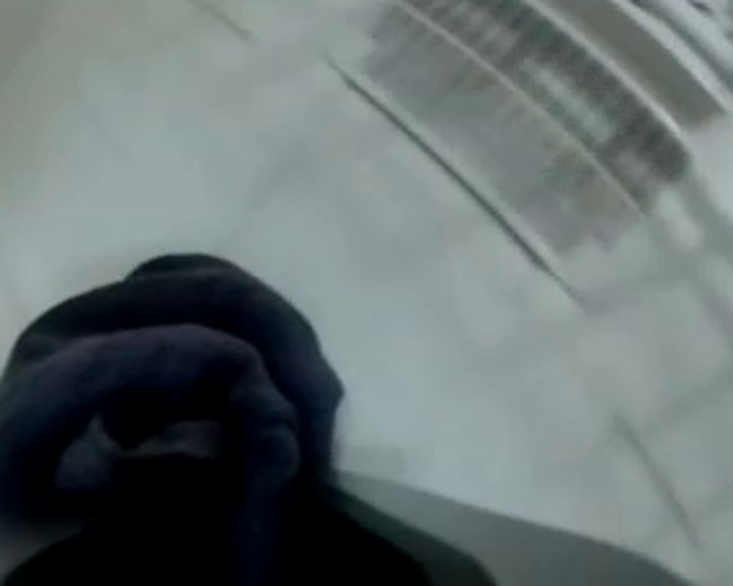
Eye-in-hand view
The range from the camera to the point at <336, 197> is 10.5 centimetres.
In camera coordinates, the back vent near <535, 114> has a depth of 9.8 centimetres.
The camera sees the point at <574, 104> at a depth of 9.6 centimetres.
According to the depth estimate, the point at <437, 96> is 10.1 centimetres from the camera.
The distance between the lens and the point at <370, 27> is 10.2 centimetres.
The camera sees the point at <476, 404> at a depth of 10.2 centimetres.
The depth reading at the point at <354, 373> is 10.6 centimetres.
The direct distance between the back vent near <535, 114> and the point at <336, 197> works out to 5.7 centimetres.
